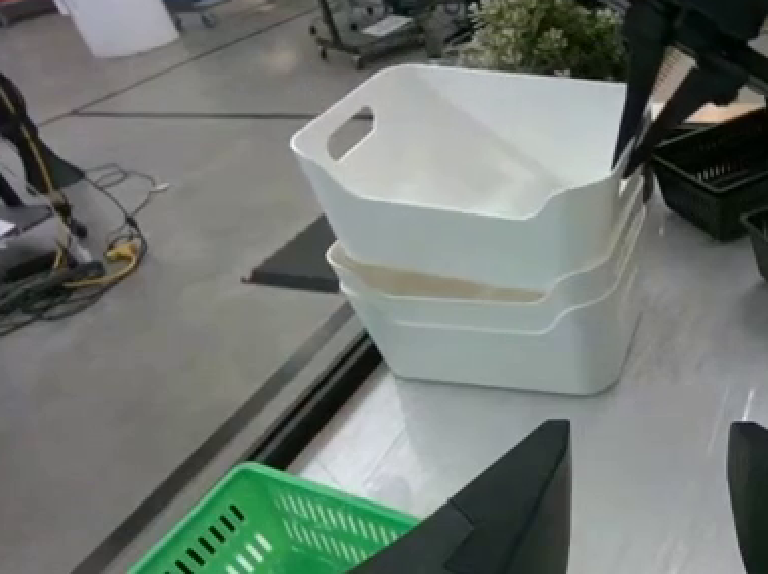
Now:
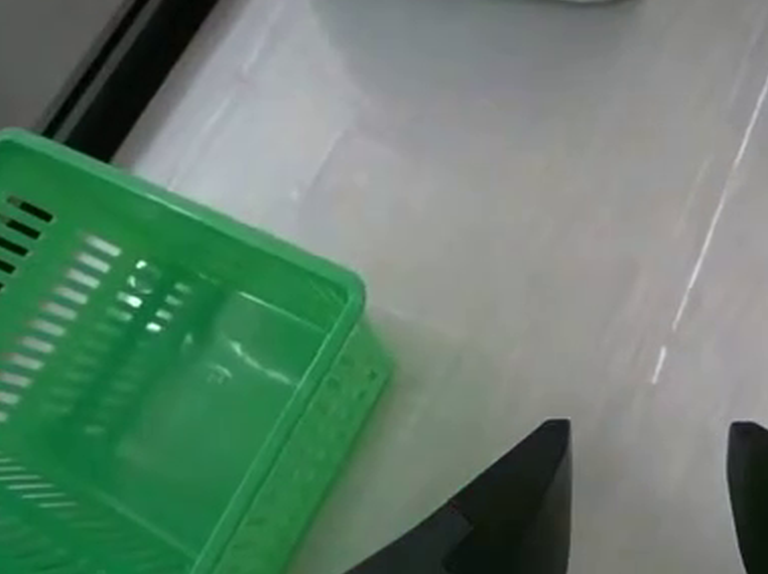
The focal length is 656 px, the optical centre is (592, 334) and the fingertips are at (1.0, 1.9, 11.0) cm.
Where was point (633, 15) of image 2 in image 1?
[612, 400]
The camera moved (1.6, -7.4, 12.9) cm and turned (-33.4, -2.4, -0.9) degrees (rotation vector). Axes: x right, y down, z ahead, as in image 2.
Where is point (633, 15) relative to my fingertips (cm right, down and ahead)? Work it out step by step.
Same point in image 1: (612, 400)
Lens distortion: small, but the parallax is too slight for a reliable depth
Depth ≈ 26.5 cm
Right of the camera = (x - centre x) · depth / focal length = (633 - 592) · 26.5 / 656 = 1.7 cm
Down from the camera = (y - centre y) · depth / focal length = (15 - 334) · 26.5 / 656 = -12.9 cm
Offset = (right, down, depth) - fingertips = (1.7, -12.9, 26.5) - (1.0, 1.9, 11.0) = (0.7, -14.8, 15.5) cm
Would the fingertips close on that exact spot? no
